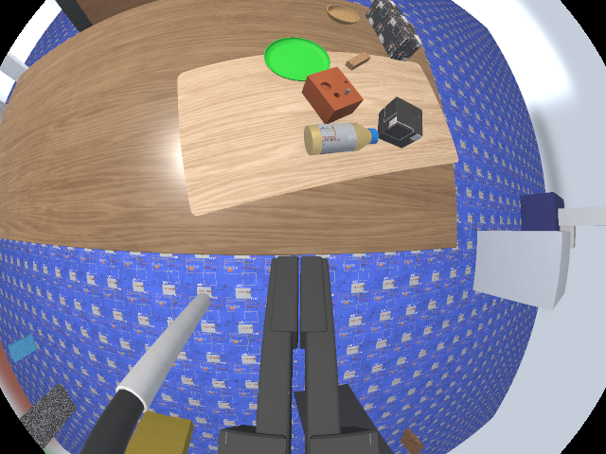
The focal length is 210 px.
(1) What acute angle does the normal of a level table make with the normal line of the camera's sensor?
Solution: 11 degrees
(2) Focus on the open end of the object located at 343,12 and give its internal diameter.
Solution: 8.5 centimeters
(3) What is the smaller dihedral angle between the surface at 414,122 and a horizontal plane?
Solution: 0 degrees
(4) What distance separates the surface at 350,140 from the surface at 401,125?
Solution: 9.9 centimeters
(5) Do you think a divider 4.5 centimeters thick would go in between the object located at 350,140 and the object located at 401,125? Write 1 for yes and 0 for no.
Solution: 0
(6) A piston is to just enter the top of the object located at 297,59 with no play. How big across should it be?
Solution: 13.5 centimeters
